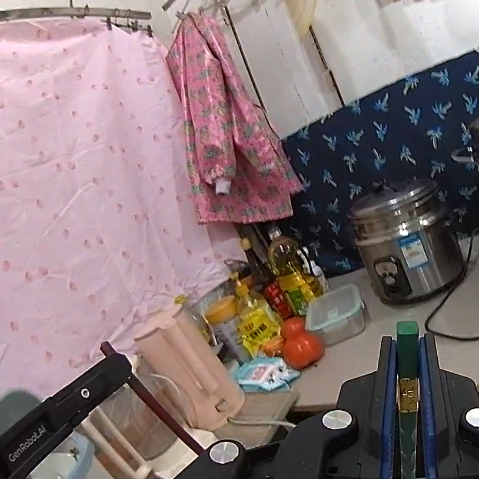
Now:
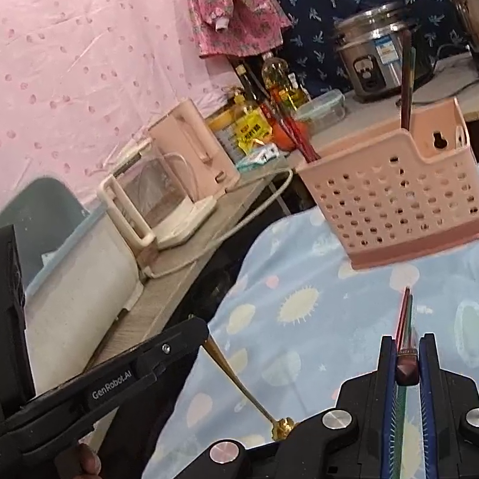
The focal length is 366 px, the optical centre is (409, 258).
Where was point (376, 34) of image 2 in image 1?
[402, 230]
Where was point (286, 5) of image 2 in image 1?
[297, 163]
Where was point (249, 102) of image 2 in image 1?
[254, 290]
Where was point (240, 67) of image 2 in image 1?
[245, 241]
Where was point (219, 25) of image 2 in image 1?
[219, 188]
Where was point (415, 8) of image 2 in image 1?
[444, 179]
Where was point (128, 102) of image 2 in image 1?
[117, 278]
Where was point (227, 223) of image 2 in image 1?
out of view
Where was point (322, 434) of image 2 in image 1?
on the gripper
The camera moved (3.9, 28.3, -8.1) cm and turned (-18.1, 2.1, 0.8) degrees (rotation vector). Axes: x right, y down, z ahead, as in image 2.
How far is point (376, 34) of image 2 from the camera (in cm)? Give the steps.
Match in image 1: (402, 230)
Lens distortion: too large to triangulate
Depth ≈ 83.6 cm
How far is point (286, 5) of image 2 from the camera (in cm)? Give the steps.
Match in image 1: (297, 163)
Lens distortion: too large to triangulate
Depth ≈ 101.8 cm
